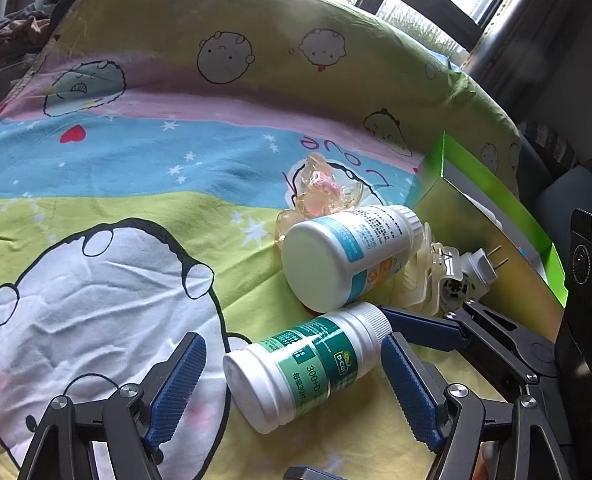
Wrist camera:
hey which is further back, the green-labelled bottle at (x=306, y=368) or the white plug adapter at (x=473, y=270)
Answer in a sentence.
It's the white plug adapter.
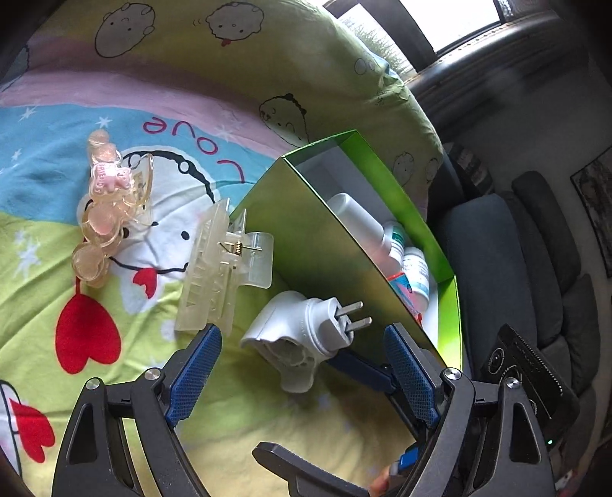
hey which is further back, the green box at (x=324, y=245) or the spot at (x=303, y=464)
Answer in a sentence.
It's the green box at (x=324, y=245).
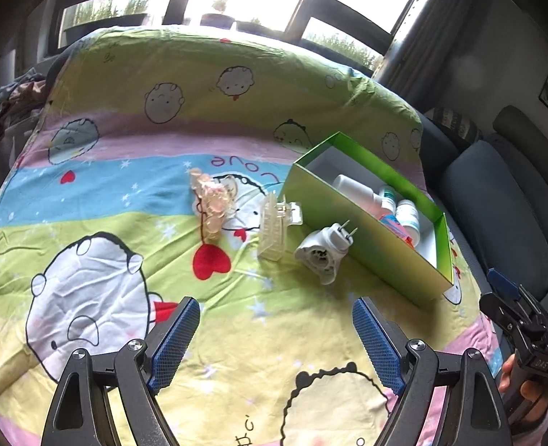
hey which is further back, the spot at (x=352, y=326) or the orange-capped tube at (x=396, y=224)
Answer in a sentence.
It's the orange-capped tube at (x=396, y=224).
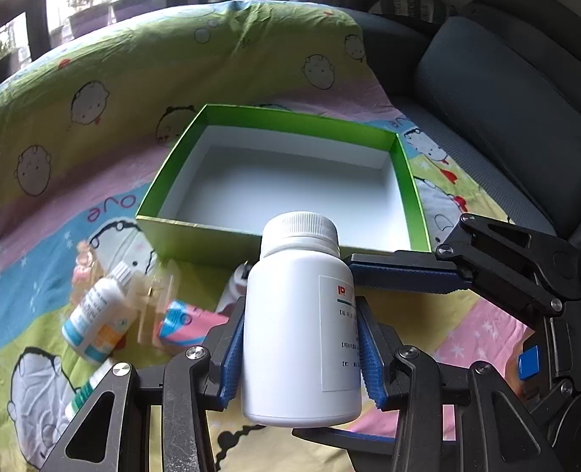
hey which is further back, the white pill bottle at (x=301, y=327) or the empty green box at (x=204, y=132)
Answer in a sentence.
It's the empty green box.
